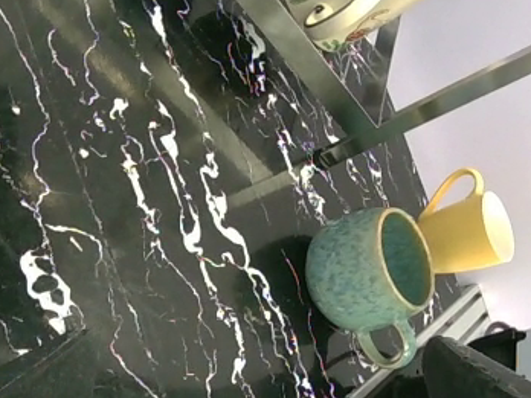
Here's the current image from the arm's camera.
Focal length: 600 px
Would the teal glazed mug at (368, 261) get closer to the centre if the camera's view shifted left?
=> no
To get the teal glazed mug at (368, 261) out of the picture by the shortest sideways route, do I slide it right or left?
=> right
